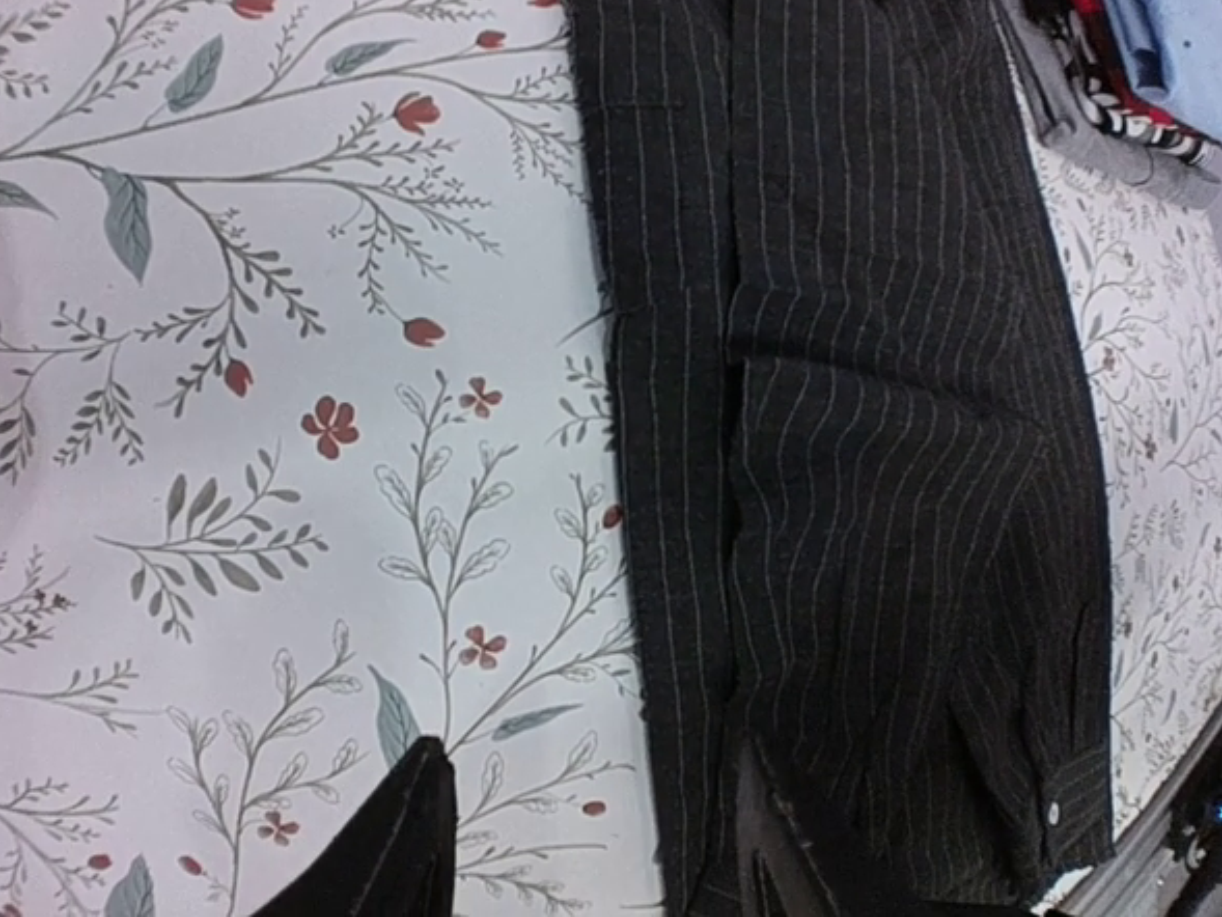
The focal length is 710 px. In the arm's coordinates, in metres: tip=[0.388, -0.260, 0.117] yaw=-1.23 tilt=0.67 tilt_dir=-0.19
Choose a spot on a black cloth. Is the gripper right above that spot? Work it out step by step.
Black cloth: pixel (866, 534)
Going straight down, the gripper lands at: (453, 629)
Offset right in the image ≈ 0.148 m
Offset up in the image ≈ 0.024 m
Image right, in the arm's axes = (cos(yaw), sin(yaw)) = (cos(-1.23), sin(-1.23)) = (0.334, -0.942)
Image up, in the arm's axes = (-sin(yaw), cos(yaw)) = (0.942, 0.334)
Move = offset right × image right + offset up × image up = 0.148 × (0.334, -0.942) + 0.024 × (0.942, 0.334) = (0.072, -0.131) m
Goal = tip + move = (0.388, -0.260) + (0.072, -0.131) = (0.460, -0.391) m
Length of the move = √(0.072² + (-0.131)²) = 0.149 m
Lined up (within 0.02 m)? 0.149 ≥ 0.02, so no
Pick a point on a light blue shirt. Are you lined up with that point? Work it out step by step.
Light blue shirt: pixel (1167, 57)
Going straight down, the gripper lands at: (453, 629)
Offset right in the image ≈ 0.338 m
Offset up in the image ≈ 0.259 m
Image right, in the arm's axes = (cos(yaw), sin(yaw)) = (cos(-1.23), sin(-1.23)) = (0.334, -0.942)
Image up, in the arm's axes = (-sin(yaw), cos(yaw)) = (0.942, 0.334)
Move = offset right × image right + offset up × image up = 0.338 × (0.334, -0.942) + 0.259 × (0.942, 0.334) = (0.357, -0.232) m
Goal = tip + move = (0.388, -0.260) + (0.357, -0.232) = (0.745, -0.492) m
Length of the move = √(0.357² + (-0.232)²) = 0.426 m
Lined up (within 0.02 m)? 0.426 ≥ 0.02, so no
